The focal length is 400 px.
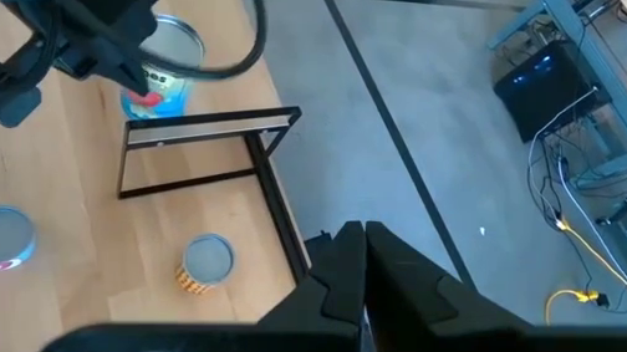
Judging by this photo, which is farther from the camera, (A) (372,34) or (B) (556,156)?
(B) (556,156)

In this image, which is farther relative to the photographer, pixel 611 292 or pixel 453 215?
pixel 611 292

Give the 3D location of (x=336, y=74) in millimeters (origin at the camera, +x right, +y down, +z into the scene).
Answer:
(119, -525, 2063)

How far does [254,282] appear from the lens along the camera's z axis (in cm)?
56.5

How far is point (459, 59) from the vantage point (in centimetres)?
268.2

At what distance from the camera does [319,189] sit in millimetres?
1711

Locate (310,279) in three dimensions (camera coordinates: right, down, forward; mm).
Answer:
(-1, 18, 71)

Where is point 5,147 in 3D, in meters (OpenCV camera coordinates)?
(-0.381, -0.035, 0.494)

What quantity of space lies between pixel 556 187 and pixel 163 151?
2697 mm

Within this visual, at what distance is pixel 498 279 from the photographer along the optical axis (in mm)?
1999

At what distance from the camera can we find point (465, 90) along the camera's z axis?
2563 mm

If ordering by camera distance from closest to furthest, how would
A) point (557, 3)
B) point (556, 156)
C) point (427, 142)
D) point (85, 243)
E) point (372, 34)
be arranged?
point (85, 243), point (427, 142), point (372, 34), point (557, 3), point (556, 156)

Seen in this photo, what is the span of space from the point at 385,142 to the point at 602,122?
1.628m

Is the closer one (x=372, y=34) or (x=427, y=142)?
(x=427, y=142)

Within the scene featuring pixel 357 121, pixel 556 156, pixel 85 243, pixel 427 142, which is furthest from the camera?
pixel 556 156

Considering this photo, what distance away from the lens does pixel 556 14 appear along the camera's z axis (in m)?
2.510

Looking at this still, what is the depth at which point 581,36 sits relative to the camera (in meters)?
2.390

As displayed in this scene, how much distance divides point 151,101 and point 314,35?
1.839 metres

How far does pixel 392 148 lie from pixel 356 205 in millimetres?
424

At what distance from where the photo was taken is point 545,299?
209.5 cm

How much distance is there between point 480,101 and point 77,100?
2.510m

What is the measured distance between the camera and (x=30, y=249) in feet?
1.473

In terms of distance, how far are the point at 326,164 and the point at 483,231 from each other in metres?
0.949
